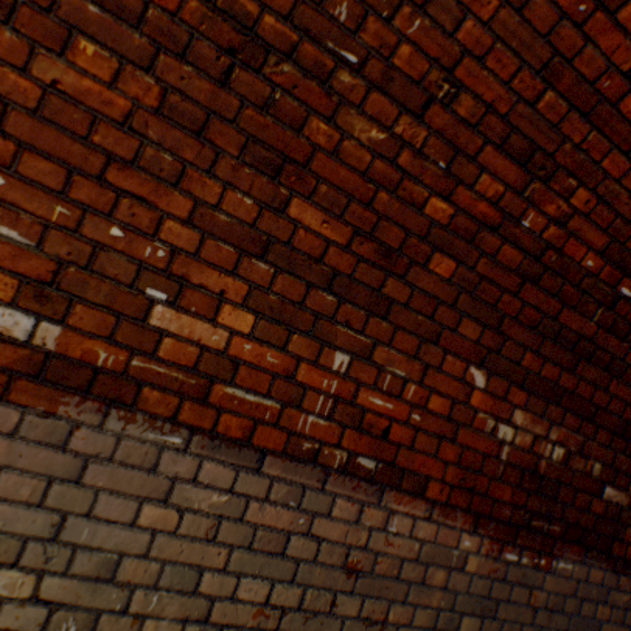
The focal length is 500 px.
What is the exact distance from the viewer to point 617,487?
319 cm

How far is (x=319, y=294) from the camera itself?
1.97 metres

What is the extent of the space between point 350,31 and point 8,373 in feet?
5.16

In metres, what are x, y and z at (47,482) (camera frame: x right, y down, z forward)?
(-0.85, 0.53, 1.50)

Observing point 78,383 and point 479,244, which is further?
point 479,244

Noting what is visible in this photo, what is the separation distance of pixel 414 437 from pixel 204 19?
1.86 meters

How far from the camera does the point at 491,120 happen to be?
2022mm

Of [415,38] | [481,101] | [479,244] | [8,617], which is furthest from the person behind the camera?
[479,244]

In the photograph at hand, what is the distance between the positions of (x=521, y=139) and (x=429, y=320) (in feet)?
2.72

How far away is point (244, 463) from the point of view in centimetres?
188

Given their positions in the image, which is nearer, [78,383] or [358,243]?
[78,383]

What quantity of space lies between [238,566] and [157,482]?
0.48 m

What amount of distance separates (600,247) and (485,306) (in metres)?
0.66

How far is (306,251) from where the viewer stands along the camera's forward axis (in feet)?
6.26

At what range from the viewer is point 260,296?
1841mm

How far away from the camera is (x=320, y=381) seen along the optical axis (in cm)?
203

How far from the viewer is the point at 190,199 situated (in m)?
1.65

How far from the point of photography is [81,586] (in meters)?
1.58

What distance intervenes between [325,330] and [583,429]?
5.85 ft

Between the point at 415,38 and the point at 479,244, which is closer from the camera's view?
the point at 415,38

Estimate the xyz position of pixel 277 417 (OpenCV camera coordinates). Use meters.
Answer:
(-0.16, 0.39, 1.94)

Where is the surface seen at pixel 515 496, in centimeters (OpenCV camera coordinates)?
(99, 91, 271)

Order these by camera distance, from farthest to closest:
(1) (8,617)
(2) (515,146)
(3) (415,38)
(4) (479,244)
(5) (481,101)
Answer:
(4) (479,244) > (2) (515,146) > (5) (481,101) > (3) (415,38) > (1) (8,617)
